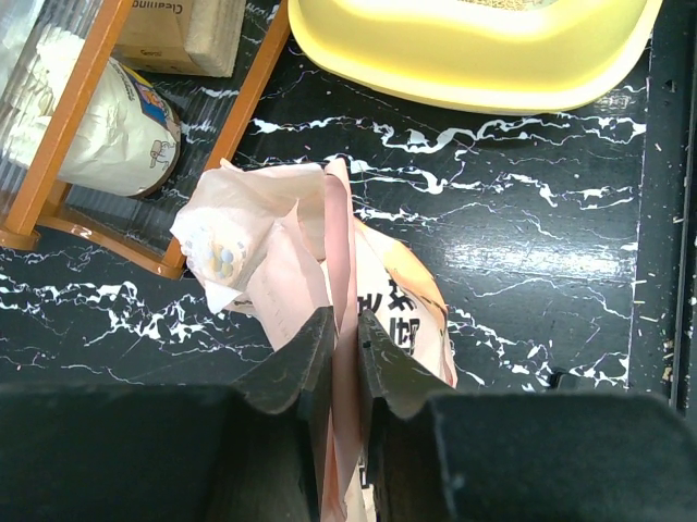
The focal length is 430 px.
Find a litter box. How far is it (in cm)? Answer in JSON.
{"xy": [518, 57], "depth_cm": 27.9}
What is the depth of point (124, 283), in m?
0.466
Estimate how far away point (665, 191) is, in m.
0.376
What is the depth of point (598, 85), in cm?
30.1
